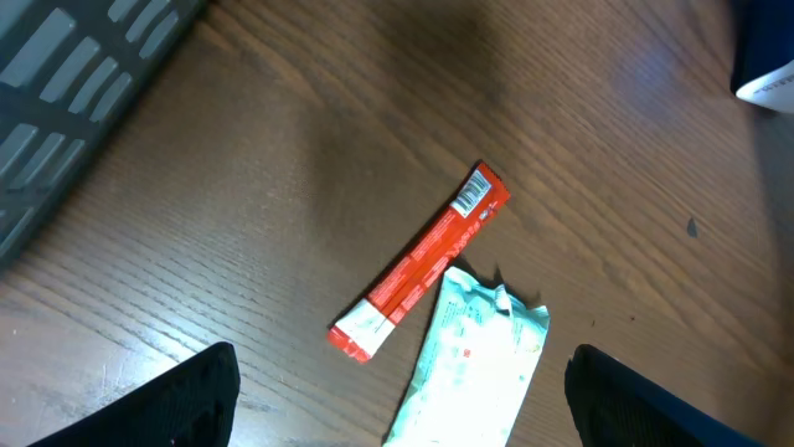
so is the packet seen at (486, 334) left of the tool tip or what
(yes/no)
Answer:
No.
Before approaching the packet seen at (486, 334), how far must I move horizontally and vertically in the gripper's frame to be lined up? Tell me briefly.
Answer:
You'd move 0.056 meters to the right and 0.104 meters down.
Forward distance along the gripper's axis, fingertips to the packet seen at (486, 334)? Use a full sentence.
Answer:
Depth-wise, along the approach, the packet seen at (486, 334) lies in front of the fingers by 0.129 meters.
